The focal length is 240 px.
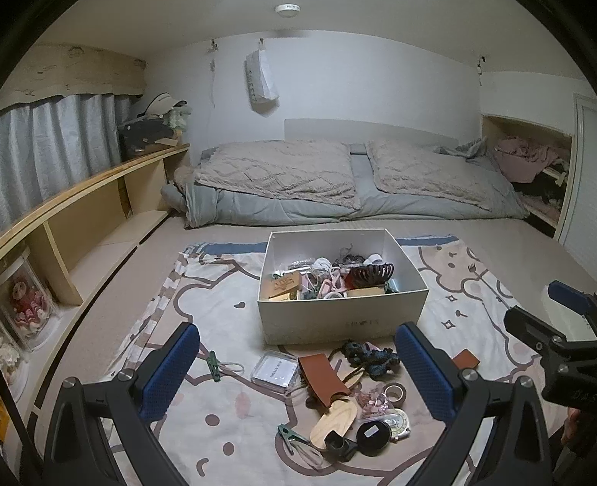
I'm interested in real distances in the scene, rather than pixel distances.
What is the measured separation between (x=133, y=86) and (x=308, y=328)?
1.498 metres

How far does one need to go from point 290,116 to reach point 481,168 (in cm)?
115.8

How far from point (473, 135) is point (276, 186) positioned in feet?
4.660

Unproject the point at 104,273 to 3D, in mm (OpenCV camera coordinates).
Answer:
(-617, 85, 555)

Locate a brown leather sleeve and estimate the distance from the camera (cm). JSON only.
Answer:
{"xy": [319, 374], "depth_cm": 32.4}

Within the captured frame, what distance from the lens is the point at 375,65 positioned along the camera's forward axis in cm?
100.2

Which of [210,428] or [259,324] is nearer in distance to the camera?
[210,428]

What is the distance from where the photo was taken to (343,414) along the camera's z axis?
0.269m

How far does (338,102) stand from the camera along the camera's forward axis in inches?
44.37

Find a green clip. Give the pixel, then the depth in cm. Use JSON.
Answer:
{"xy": [212, 365], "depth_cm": 36.5}

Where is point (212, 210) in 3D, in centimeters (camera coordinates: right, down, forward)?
(-33.8, -13.2, 88.3)

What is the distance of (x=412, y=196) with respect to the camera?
953 millimetres

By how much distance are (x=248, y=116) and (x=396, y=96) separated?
0.861m

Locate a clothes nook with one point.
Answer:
(527, 167)

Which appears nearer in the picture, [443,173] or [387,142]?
[443,173]

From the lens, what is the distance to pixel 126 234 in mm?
797

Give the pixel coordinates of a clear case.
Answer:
(273,373)

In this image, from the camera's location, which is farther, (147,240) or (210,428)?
(147,240)

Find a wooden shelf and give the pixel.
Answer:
(87, 202)

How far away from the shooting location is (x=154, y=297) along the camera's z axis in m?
0.491

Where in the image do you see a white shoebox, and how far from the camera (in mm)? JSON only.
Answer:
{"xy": [344, 317], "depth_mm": 362}

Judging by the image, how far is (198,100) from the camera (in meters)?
1.087

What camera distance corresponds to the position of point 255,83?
0.991m
